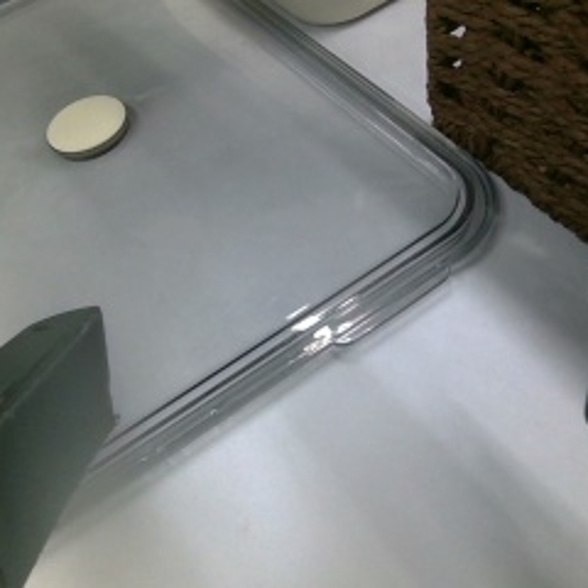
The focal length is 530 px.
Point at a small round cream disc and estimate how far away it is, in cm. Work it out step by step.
Location: (86, 131)
Edge pixels: (47, 141), (126, 114)
Span in pixels = √((126 - 47)² + (141 - 114)²) = 83 px
Actual span ≈ 3.5 cm
Distance = focal length × actual span / span in pixels = 530 × 3.5 / 83 = 22.3 cm
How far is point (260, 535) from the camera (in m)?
0.132
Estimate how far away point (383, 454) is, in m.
0.137
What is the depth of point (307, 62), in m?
0.231
